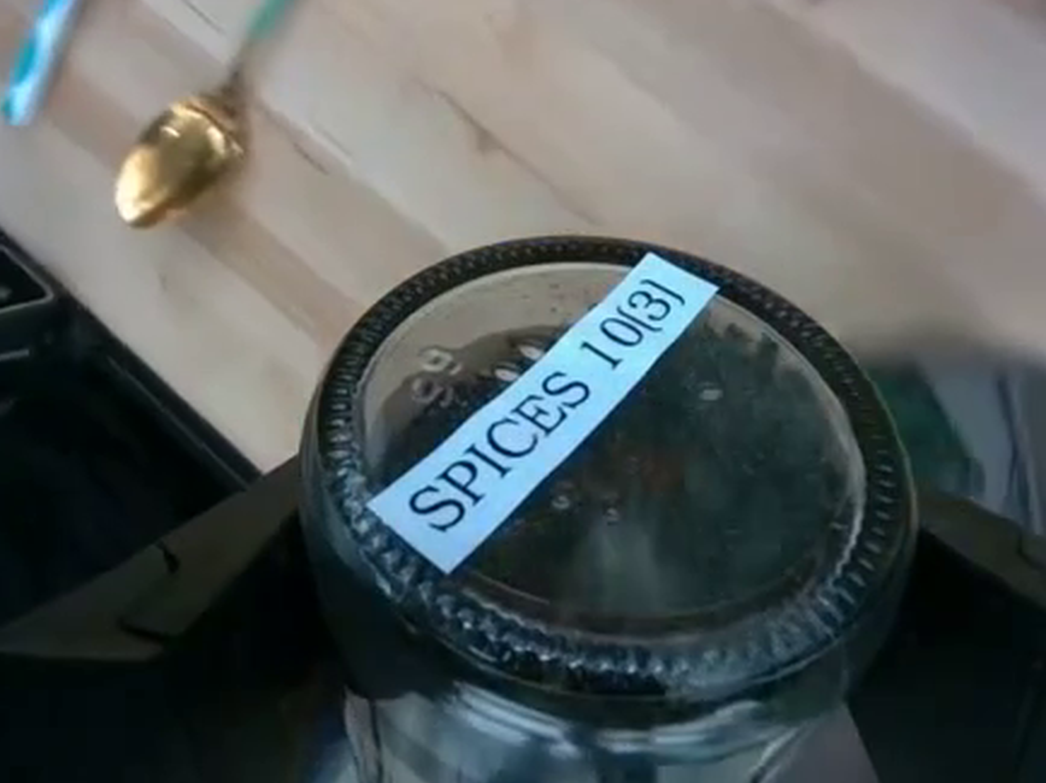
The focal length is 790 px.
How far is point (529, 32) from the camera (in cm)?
27.7
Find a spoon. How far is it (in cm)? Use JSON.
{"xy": [191, 143], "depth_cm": 31.7}
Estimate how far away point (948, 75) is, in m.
0.236
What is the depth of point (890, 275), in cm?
25.3
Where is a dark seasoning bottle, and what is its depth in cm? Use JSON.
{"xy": [647, 632], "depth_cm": 6.2}
